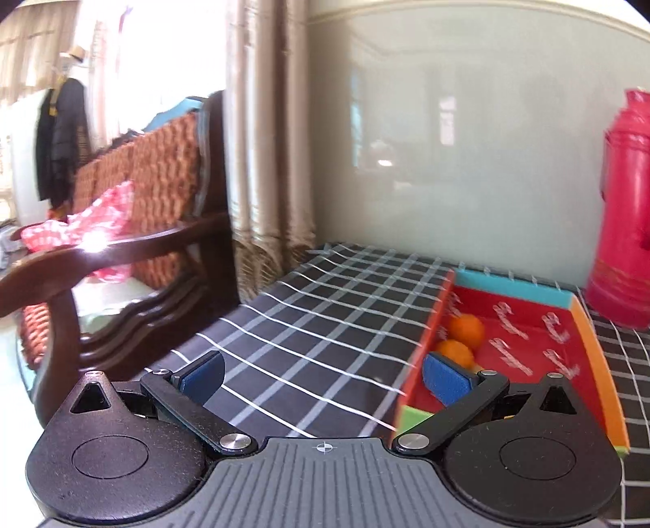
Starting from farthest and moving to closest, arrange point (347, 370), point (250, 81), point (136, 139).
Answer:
point (136, 139) > point (250, 81) > point (347, 370)

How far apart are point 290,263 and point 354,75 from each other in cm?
42.5

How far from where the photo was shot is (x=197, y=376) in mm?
103

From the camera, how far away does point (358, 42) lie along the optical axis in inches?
19.09

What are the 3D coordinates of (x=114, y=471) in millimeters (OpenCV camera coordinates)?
(-42, 39, 41)

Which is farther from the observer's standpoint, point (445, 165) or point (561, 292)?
point (445, 165)

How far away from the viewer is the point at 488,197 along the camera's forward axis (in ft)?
1.56

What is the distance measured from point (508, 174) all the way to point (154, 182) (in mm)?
869

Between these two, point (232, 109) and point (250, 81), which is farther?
point (232, 109)

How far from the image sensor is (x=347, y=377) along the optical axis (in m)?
0.26

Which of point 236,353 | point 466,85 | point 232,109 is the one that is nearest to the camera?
point 236,353

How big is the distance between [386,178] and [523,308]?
14.62 inches

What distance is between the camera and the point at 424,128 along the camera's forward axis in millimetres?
494

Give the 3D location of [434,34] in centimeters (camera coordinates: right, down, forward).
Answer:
(20.8, -46.5, 40.4)

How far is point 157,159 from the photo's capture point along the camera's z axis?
0.73 metres

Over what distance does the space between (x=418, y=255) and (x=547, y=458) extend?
565 millimetres

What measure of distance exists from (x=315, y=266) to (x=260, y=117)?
0.30 meters

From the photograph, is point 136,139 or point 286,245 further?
point 136,139

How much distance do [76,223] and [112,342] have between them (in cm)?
65.5

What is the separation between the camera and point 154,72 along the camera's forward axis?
1.00 meters

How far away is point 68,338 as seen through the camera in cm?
39.4

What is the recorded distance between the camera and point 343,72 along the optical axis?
1.737ft

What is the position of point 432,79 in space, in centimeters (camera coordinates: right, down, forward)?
(20.1, -37.3, 44.7)
